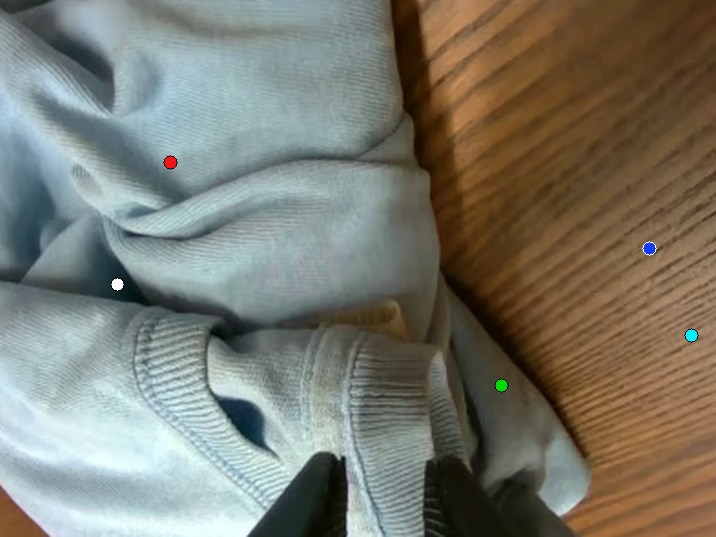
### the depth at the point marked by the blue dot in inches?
5.4 inches

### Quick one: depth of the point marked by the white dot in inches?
6.1 inches

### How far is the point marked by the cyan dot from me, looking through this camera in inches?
5.7 inches

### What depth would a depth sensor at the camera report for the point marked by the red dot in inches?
5.4 inches

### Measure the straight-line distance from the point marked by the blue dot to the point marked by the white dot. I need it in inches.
5.2 inches

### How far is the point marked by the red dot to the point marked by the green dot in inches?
3.9 inches

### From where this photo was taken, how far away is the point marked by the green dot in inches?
6.1 inches

